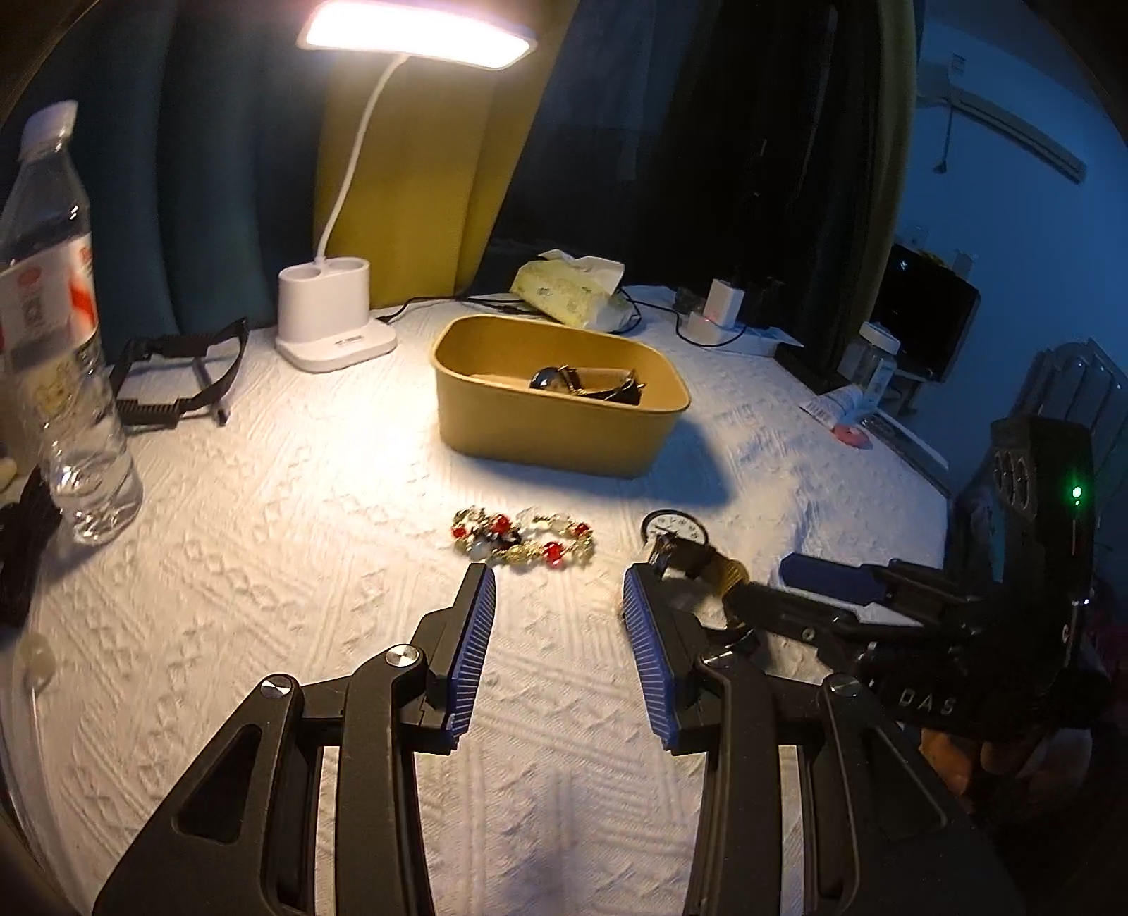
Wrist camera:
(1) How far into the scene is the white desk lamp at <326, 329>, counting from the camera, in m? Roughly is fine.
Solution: 0.33 m
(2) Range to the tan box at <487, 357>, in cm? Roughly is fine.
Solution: 33 cm
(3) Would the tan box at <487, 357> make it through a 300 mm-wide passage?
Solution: Yes
